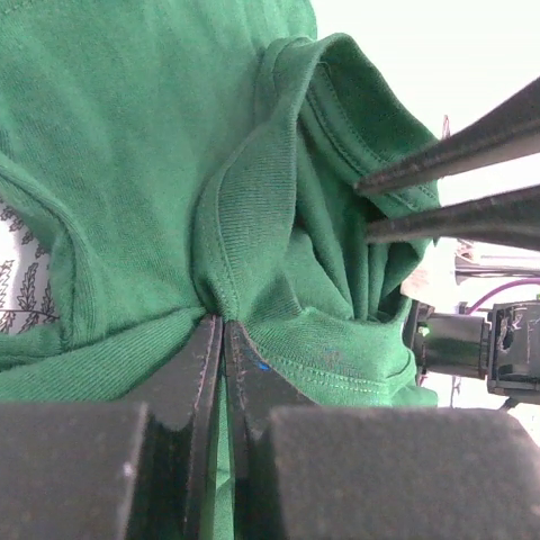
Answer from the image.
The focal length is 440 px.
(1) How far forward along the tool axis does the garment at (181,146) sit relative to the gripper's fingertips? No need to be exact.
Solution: 4 centimeters
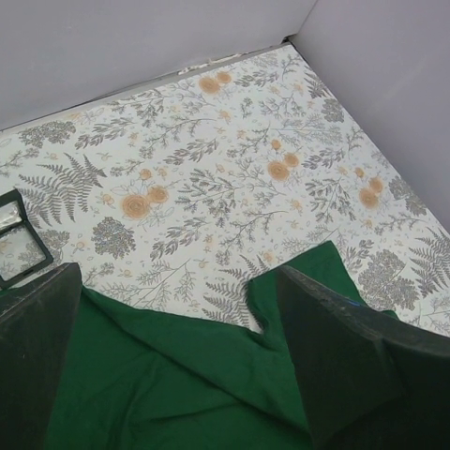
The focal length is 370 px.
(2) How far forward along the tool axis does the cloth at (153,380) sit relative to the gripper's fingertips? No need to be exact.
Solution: 6 centimeters
